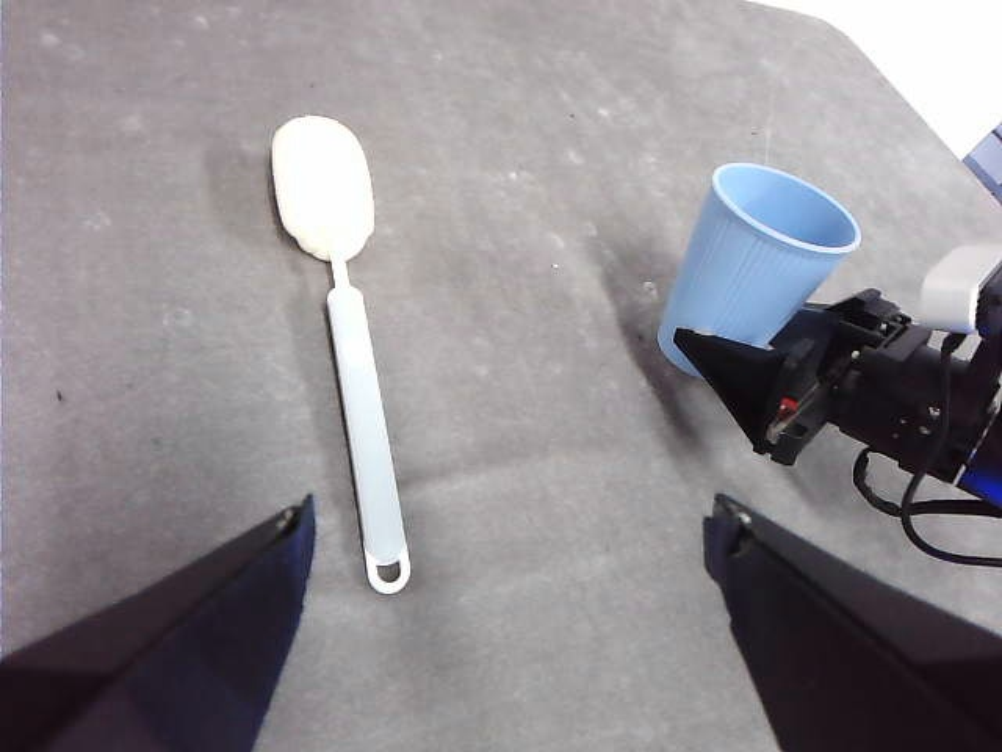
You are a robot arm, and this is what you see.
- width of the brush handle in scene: 1.9 centimetres
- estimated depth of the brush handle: 32.4 centimetres
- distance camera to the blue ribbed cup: 34.0 centimetres
